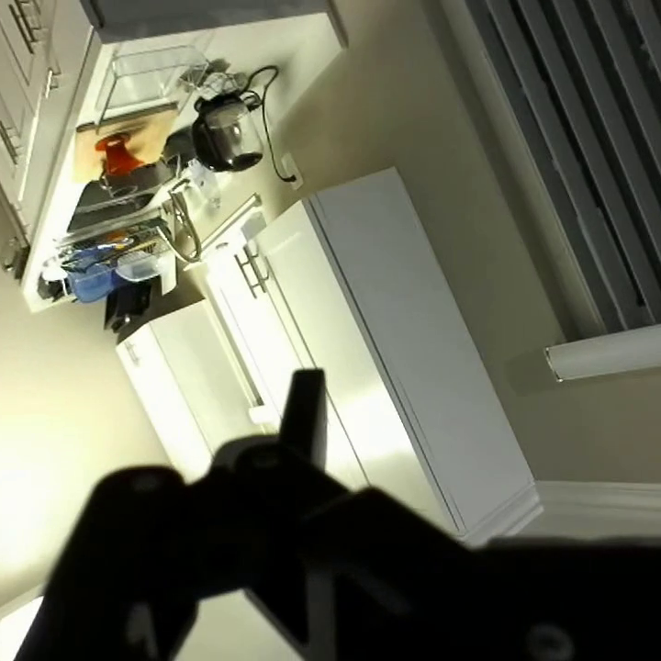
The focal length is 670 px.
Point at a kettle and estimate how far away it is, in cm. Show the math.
Pixel: (226, 139)
Endpoints: (191, 133), (257, 131)
Size in pixels = sqrt((257 - 191)^2 + (133 - 131)^2) = 66 px
Real size: about 23.3 cm
Depth = focal length * real size / size in pixels = 670 * 23.3 / 66 = 236.5 cm
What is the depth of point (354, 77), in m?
2.01
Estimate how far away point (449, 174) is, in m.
1.85
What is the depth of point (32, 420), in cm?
376.4
